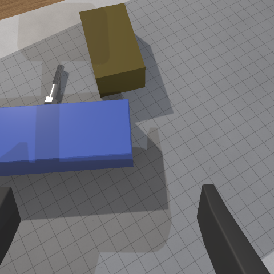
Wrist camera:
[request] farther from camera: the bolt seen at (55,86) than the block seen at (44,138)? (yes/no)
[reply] Yes.
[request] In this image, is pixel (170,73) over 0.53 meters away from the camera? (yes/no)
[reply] No.
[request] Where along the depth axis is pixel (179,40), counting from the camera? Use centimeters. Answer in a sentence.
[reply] Pixel (179,40) sits 26.9 centimeters from the camera.
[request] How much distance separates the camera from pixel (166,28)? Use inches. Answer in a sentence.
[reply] Along the camera's viewing axis, pixel (166,28) is 10.8 inches out.
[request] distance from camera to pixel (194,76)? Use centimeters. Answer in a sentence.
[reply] Pixel (194,76) lies at roughly 25.4 centimeters from the camera.
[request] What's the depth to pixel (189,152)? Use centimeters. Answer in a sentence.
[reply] The estimated depth of pixel (189,152) from the camera is 22.7 centimeters.
